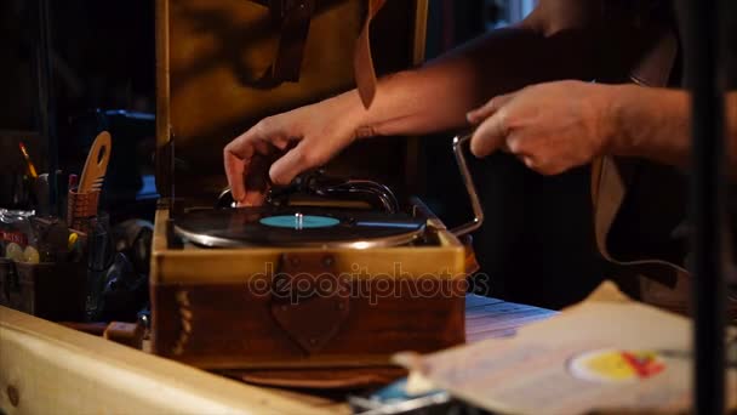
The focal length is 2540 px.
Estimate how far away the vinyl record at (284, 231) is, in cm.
256.8
